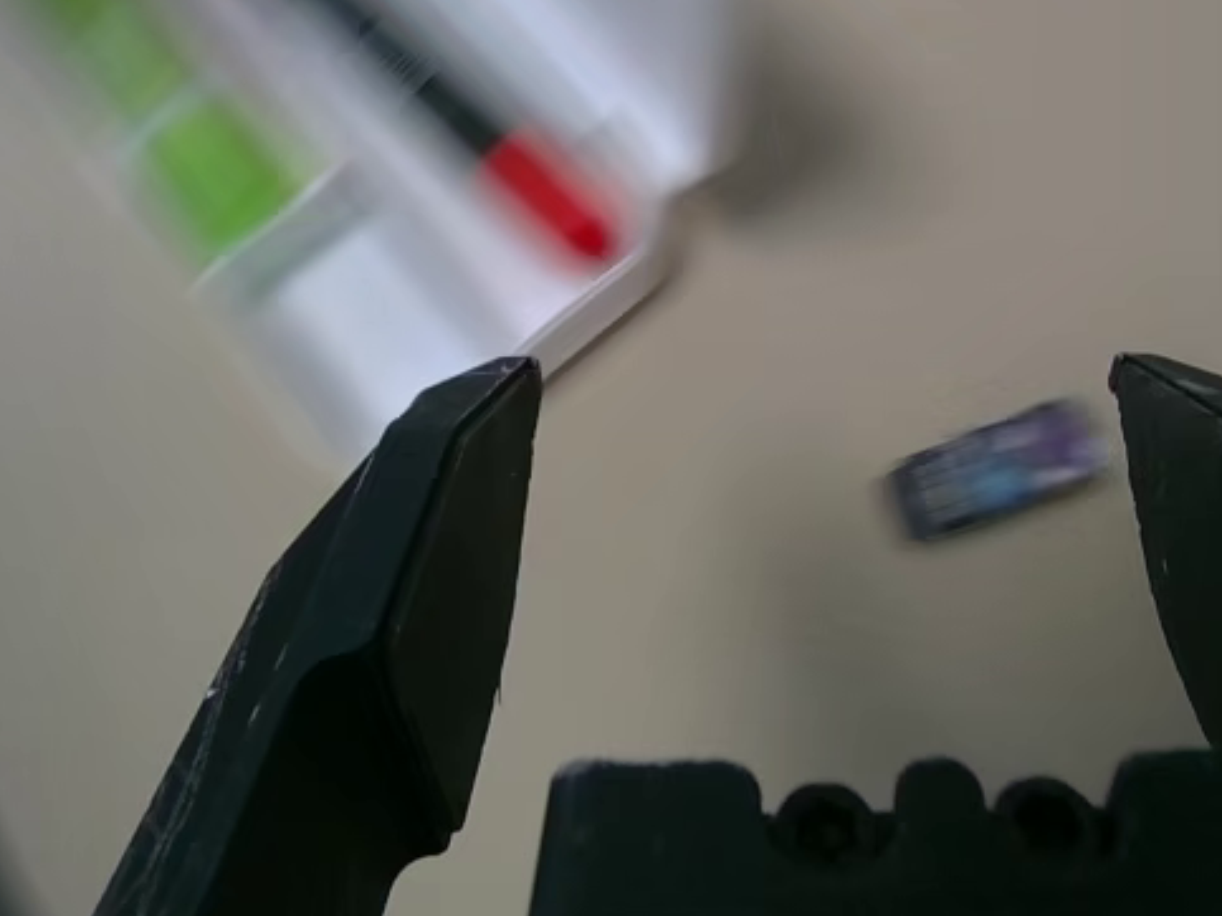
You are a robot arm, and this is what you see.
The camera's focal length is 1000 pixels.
Q1. What's the block's width (mm)?
A1. 18

